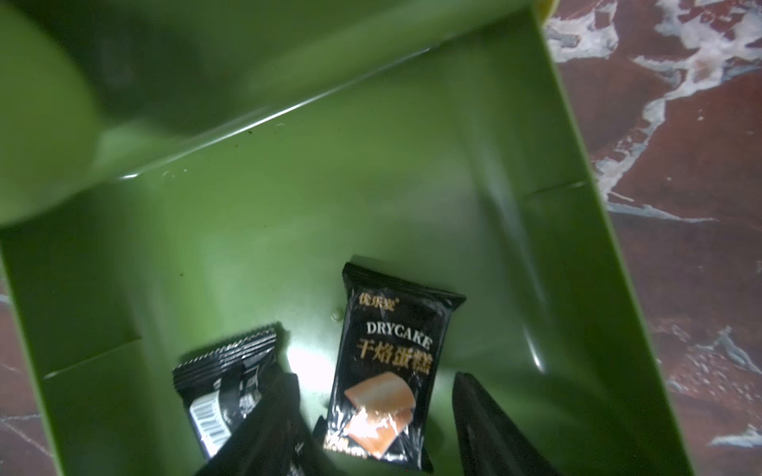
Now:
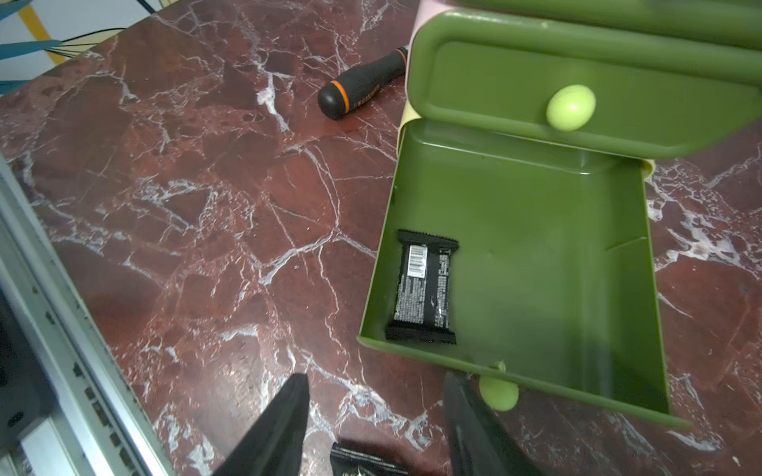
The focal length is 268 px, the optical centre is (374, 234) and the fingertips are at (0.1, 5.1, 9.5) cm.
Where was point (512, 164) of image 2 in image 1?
[309, 109]
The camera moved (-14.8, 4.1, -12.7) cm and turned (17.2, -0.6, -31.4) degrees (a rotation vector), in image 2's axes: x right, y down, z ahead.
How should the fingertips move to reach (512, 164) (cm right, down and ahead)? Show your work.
Match in image 1: (309, 109)
Lens distortion: small
With the camera's turn undone = (309, 109) rotated by (-17.2, 0.6, 31.4) degrees = (365, 181)
Shift in x = 365 - 512 = -147 px
Pixels from centre = 365 - 374 = -9 px
Depth = (focal length * move right - pixels from centre * move ahead) / shift = (268 * (-14.8) - (-9) * (-12.7)) / (-147) = (-3966.4 - 114.3) / (-147) = -4080.7 / (-147) = 27.8 cm
Right of the camera: about 14.4 cm
Down from the camera: about -6.7 cm
From the fingertips = (right, down, depth) - fingertips = (14.4, -6.7, 27.8) - (0.1, 5.1, 9.5) = (14.3, -11.8, 18.3) cm
If I closed now, would that point be between the fingertips? no
